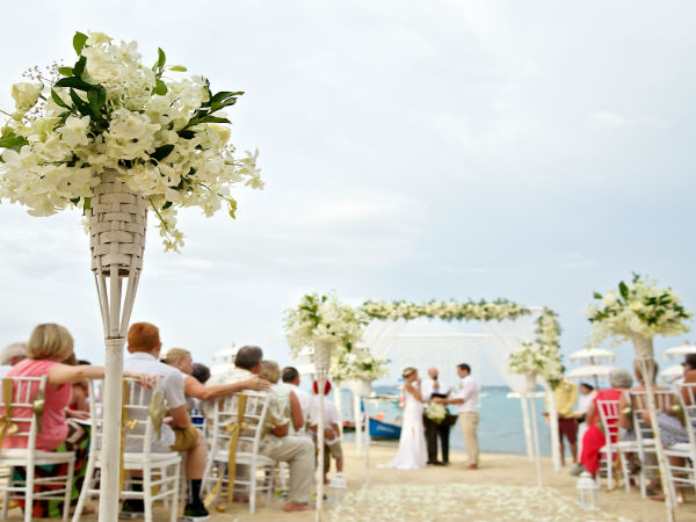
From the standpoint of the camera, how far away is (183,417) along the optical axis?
4.29 m

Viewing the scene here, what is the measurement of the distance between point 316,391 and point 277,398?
107cm

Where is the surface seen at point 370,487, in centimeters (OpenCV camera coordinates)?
(28, 294, 717)

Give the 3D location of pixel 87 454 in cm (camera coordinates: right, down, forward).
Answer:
(-223, 165, 459)

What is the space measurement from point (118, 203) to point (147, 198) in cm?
11

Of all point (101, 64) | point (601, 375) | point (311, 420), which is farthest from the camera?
point (601, 375)

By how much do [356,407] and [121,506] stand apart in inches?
311

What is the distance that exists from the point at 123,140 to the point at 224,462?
4.43 meters

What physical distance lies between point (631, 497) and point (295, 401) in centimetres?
387

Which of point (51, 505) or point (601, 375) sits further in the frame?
point (601, 375)

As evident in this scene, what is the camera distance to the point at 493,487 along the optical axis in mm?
7222

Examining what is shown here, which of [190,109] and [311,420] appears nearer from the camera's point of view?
[190,109]

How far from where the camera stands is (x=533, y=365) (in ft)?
27.4

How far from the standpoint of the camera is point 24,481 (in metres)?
3.98

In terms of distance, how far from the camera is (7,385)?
12.6 ft

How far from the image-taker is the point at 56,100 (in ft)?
4.80

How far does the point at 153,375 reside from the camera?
3922 mm

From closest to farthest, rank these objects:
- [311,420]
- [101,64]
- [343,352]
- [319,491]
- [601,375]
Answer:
1. [101,64]
2. [319,491]
3. [343,352]
4. [311,420]
5. [601,375]

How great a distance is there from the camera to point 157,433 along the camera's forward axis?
392cm

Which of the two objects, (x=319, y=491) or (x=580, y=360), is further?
(x=580, y=360)

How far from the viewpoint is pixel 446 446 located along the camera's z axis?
10282 mm

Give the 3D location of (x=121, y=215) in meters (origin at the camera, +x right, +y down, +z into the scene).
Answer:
(-0.69, -0.14, 1.63)

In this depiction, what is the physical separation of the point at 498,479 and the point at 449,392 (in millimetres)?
2435
